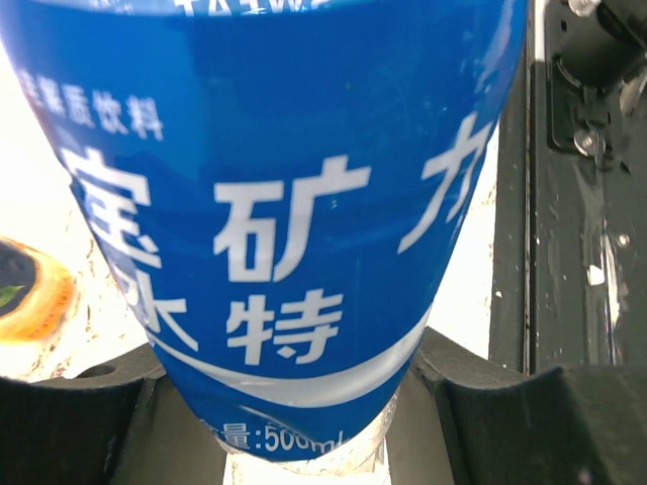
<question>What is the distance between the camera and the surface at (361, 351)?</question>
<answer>0.066 metres</answer>
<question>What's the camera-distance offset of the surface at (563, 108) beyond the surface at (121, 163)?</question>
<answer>0.337 metres</answer>
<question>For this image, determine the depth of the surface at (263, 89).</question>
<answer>0.041 metres</answer>
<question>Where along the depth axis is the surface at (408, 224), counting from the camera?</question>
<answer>0.055 metres</answer>
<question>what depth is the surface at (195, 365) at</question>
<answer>0.066 metres</answer>
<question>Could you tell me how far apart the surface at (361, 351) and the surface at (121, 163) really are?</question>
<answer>0.045 metres</answer>
